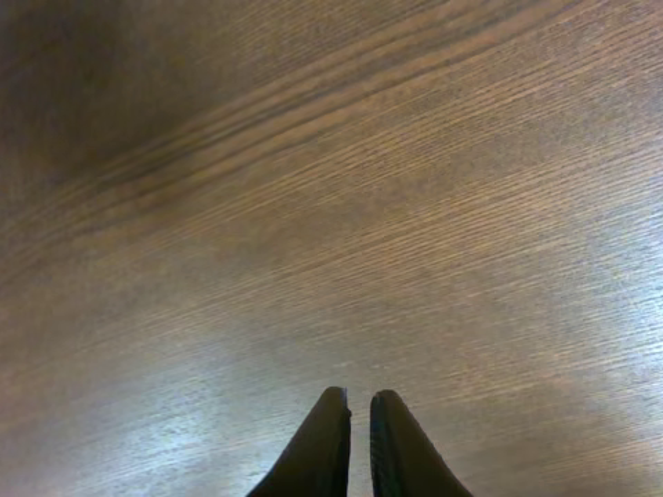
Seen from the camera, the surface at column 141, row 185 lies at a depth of 29 cm.
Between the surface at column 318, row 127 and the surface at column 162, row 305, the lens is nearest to the surface at column 318, row 127.
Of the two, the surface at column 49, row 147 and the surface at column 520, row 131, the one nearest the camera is the surface at column 520, row 131.
